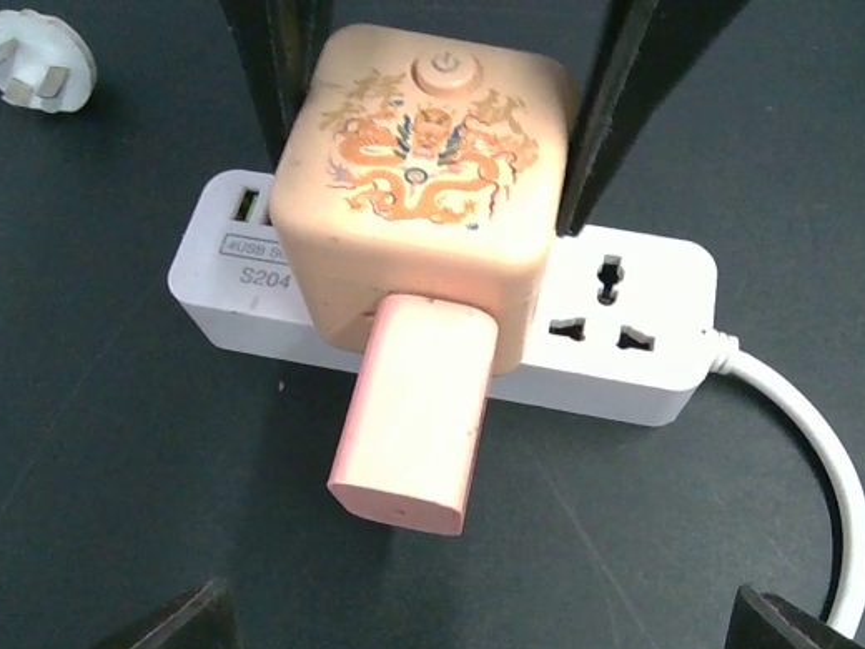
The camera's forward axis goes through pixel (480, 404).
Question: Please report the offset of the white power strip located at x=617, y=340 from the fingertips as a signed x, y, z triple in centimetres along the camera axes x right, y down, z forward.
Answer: (3.9, -5.1, 9.1)

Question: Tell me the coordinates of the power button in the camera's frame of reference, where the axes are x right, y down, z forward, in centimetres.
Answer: (-0.7, -6.8, 13.3)

